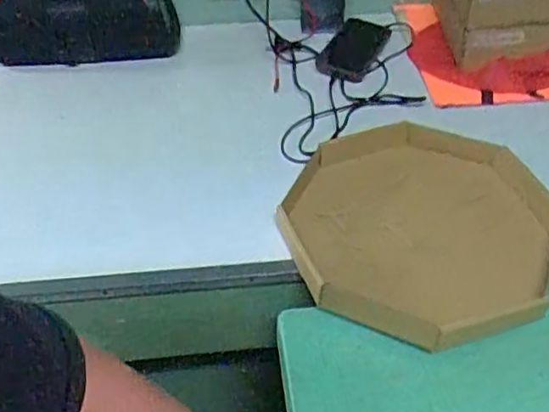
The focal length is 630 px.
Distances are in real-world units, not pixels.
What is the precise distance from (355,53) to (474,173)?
11.76 inches

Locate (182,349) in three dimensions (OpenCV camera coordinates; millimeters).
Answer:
(-119, 186, 821)

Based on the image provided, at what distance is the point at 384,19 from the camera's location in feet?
3.484

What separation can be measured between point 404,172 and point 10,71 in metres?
0.658

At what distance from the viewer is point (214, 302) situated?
746 millimetres

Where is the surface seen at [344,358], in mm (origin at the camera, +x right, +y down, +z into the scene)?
(71, 154, 639)

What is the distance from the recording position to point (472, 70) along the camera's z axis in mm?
930

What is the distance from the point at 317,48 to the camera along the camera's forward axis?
102.7 cm

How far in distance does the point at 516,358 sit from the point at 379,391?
0.143 metres

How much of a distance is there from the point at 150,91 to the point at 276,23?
0.267 meters

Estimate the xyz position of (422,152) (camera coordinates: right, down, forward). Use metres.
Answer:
(0.185, -0.067, 0.789)

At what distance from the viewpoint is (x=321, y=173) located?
778mm

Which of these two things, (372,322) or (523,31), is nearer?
(372,322)

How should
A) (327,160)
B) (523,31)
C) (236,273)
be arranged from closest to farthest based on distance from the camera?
(236,273) → (327,160) → (523,31)

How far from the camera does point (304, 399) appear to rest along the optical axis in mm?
610

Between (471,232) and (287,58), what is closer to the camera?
(471,232)

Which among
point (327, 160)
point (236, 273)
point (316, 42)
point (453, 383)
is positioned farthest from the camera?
point (316, 42)

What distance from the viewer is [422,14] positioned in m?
1.088

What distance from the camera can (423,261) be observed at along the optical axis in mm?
710

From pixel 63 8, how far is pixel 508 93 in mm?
754

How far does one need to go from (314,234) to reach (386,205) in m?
0.102

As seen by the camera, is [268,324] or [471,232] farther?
[268,324]

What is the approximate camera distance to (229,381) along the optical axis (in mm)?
842
